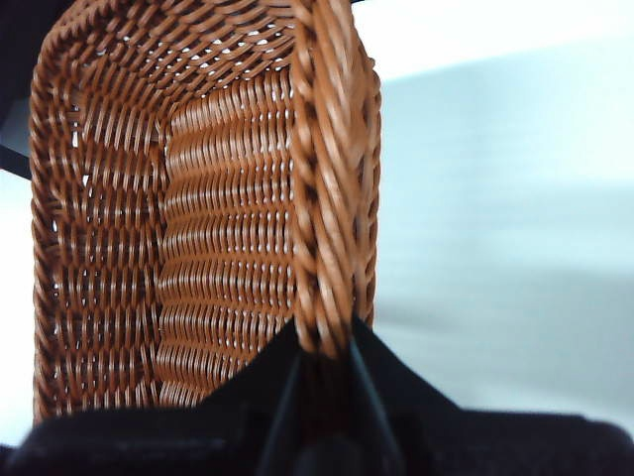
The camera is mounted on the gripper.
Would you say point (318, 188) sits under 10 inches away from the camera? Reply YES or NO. YES
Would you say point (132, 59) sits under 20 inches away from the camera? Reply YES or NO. YES
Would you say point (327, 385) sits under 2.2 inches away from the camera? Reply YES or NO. NO
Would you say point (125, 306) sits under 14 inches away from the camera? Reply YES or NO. YES
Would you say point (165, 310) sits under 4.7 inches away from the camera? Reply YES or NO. NO
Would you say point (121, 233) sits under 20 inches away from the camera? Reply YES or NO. YES
